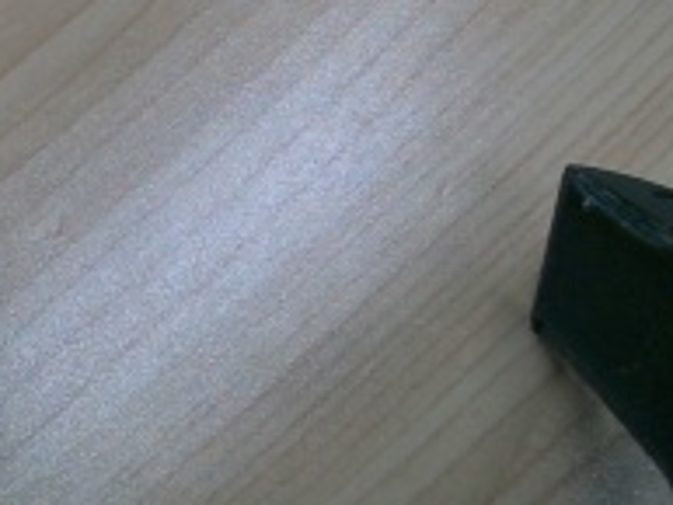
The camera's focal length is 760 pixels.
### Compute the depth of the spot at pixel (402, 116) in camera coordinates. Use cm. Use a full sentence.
From where the picture was taken, the spot at pixel (402, 116) is about 12.2 centimeters away.

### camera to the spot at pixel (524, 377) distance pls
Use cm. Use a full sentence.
Along the camera's viewing axis, the spot at pixel (524, 377) is 11.0 centimeters out.

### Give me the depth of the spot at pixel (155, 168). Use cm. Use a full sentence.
The spot at pixel (155, 168) is at a depth of 10.9 centimeters.

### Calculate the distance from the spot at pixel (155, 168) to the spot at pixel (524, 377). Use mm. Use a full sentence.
The segment joining the spot at pixel (155, 168) and the spot at pixel (524, 377) has a length of 59 millimeters.

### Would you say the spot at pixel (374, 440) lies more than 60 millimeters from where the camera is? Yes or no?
Yes

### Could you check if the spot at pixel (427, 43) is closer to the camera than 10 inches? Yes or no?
Yes

